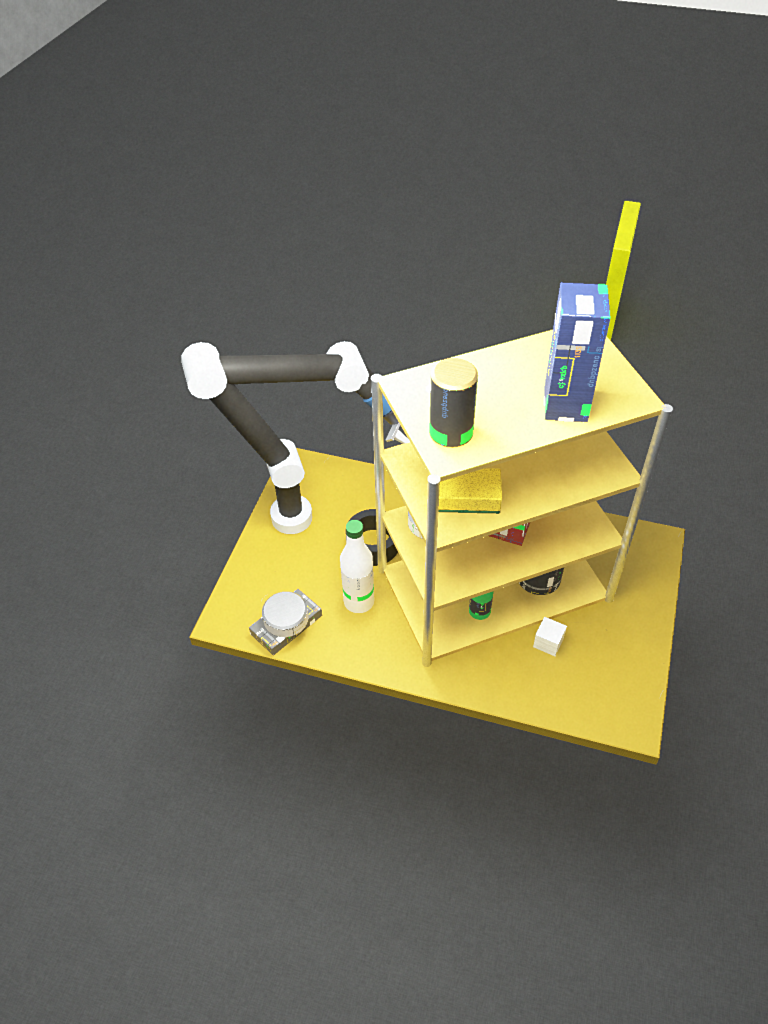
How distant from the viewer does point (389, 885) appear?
2088 millimetres

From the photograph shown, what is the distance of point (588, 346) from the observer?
127.1cm

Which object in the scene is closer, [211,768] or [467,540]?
[467,540]

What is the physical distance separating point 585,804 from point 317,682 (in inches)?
28.99

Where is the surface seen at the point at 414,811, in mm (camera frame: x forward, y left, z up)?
(2197, -73, -714)

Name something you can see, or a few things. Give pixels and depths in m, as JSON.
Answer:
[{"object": "can", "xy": [452, 402], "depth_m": 1.279}]

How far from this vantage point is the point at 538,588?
1767 millimetres

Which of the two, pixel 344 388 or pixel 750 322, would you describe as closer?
pixel 344 388

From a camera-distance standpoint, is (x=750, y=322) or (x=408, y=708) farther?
(x=750, y=322)

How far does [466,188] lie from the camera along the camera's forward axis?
3.925 m

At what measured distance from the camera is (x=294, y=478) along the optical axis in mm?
1791

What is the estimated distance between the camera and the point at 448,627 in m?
1.747

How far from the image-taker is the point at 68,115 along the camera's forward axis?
4.384 meters

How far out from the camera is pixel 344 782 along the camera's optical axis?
2246 mm

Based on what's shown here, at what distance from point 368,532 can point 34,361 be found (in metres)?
1.895

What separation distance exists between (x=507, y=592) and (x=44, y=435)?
187.1 centimetres

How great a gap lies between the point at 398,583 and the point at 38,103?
3798 mm

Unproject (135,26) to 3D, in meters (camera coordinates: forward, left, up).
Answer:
(5.002, 1.349, 2.636)
